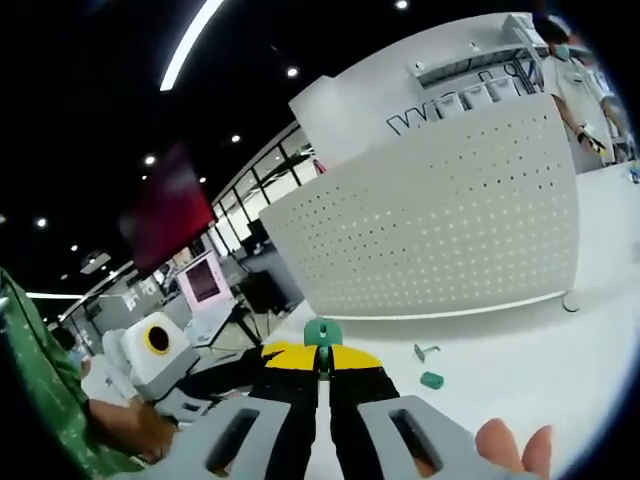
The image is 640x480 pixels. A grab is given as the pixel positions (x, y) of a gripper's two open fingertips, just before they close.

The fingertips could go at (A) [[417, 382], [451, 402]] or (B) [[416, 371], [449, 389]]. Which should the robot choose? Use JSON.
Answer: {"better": "B", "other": "slips"}

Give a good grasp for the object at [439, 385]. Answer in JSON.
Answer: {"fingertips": [[424, 390], [438, 371]]}

